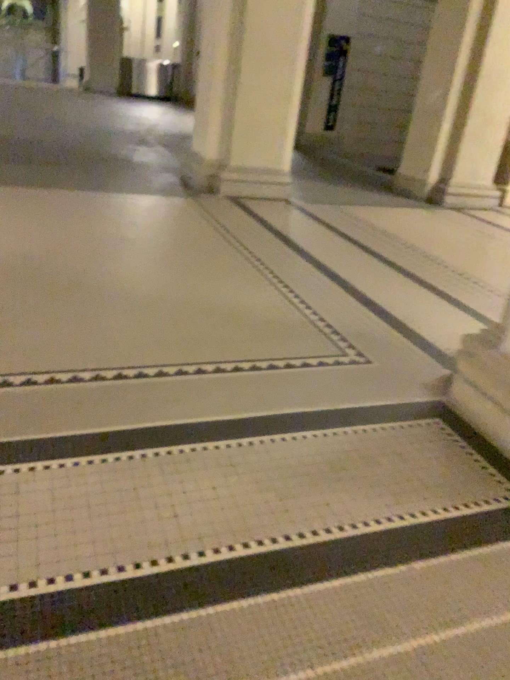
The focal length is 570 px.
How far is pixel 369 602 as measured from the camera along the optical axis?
4.47ft

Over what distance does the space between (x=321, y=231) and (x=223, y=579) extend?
3.65m

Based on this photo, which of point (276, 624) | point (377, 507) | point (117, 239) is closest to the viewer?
point (276, 624)

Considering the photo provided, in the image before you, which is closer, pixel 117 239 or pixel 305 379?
pixel 305 379

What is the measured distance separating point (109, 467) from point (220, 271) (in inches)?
77.0

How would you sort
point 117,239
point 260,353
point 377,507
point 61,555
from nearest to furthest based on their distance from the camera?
point 61,555, point 377,507, point 260,353, point 117,239

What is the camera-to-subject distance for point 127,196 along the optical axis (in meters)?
4.89

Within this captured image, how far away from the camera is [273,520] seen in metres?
1.57

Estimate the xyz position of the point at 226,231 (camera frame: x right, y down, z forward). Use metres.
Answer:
(-0.21, -0.77, 4.32)

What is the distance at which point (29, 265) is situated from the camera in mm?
3123

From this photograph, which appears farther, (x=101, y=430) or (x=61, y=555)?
(x=101, y=430)

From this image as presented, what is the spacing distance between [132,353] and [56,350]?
11.9 inches

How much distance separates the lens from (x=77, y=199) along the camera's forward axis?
4.61 metres

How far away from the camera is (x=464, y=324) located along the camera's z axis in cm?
316

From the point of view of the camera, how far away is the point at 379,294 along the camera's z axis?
3.45m

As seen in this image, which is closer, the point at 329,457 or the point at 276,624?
the point at 276,624

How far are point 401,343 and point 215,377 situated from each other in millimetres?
1042

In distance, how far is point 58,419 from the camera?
1866 millimetres

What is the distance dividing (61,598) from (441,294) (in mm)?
2934

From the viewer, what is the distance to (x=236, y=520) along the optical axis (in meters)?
1.55

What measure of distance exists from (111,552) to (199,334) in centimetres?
132

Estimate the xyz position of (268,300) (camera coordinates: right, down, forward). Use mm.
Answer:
(78, -177, 3119)

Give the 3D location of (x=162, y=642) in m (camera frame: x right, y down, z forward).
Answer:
(-0.19, 0.65, 1.20)
